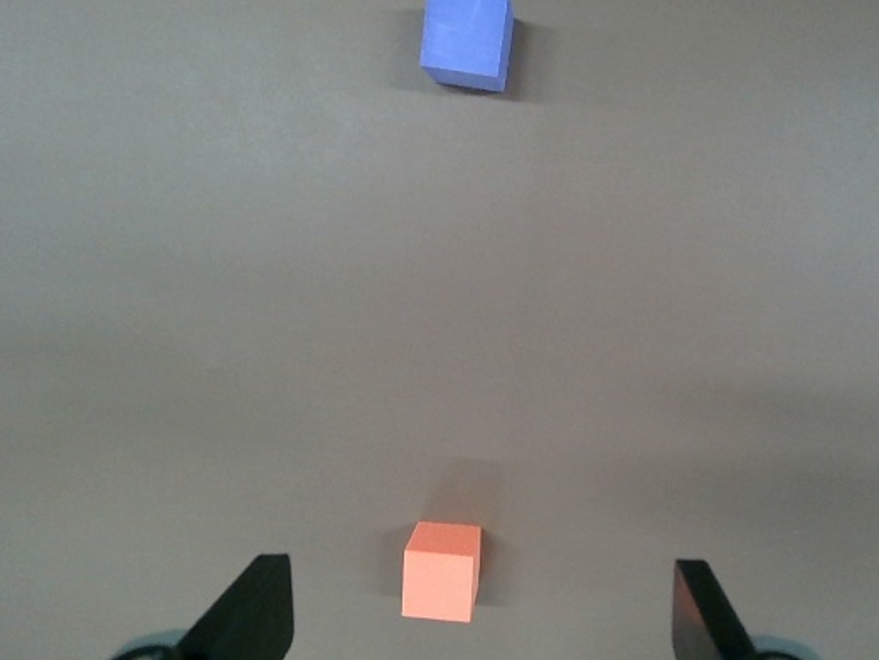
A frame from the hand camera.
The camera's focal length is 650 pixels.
Check whether the width of the orange block near [443, 554] is under 1 inch.
no
Estimate how far the blue block near [468, 19] lies from the orange block near [443, 554] in the physical scene. A rough figure will do.
roughly 17 inches
